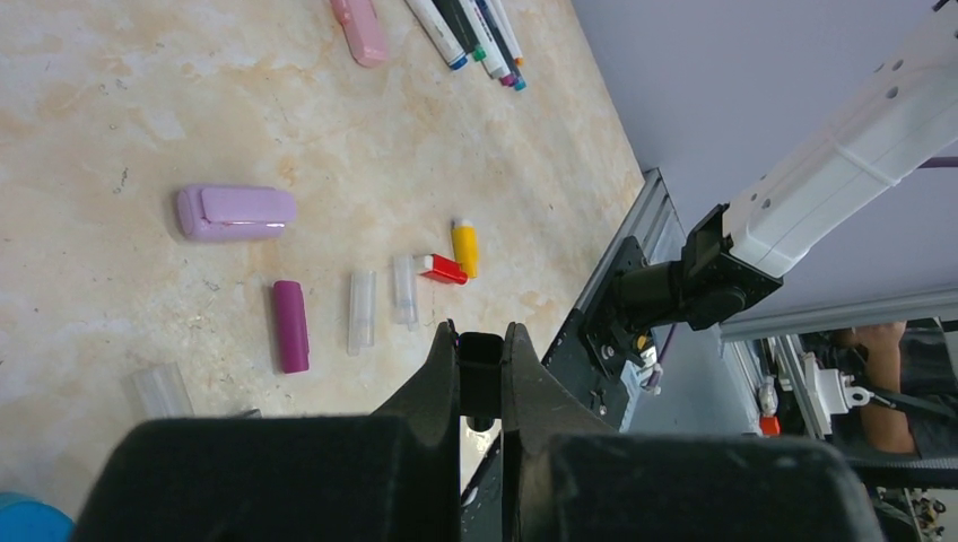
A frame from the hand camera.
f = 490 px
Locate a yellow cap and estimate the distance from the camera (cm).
(464,247), 33 centimetres

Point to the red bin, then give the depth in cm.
no red bin in this image

